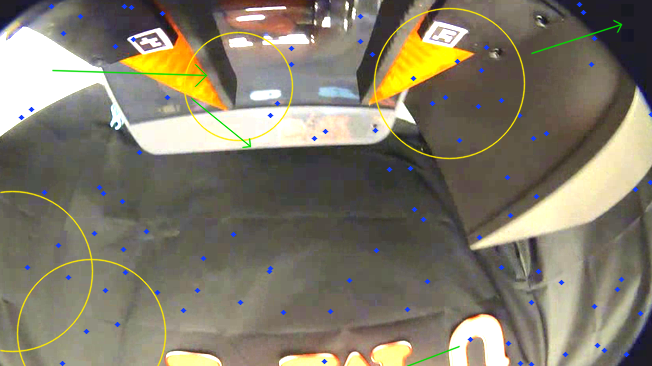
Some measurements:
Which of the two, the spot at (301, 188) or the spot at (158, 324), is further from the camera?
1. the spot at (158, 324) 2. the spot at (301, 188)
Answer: 2. the spot at (301, 188)
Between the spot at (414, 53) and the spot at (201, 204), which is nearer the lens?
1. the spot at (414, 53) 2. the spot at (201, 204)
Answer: 1. the spot at (414, 53)
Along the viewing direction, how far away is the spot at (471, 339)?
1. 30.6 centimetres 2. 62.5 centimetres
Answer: 2. 62.5 centimetres
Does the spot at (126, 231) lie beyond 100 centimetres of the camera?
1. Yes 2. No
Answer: 2. No
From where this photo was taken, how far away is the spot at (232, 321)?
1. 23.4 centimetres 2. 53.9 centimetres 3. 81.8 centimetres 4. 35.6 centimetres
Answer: 2. 53.9 centimetres
